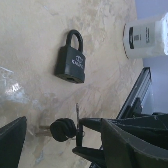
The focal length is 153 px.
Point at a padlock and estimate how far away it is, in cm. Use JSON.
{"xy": [70, 64], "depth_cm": 23.8}
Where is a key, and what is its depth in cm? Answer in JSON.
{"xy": [62, 130], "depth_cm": 18.3}
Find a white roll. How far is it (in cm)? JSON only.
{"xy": [149, 35], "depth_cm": 40.3}
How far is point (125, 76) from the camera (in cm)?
48.3
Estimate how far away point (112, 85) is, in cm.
41.5
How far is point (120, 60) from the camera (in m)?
0.450
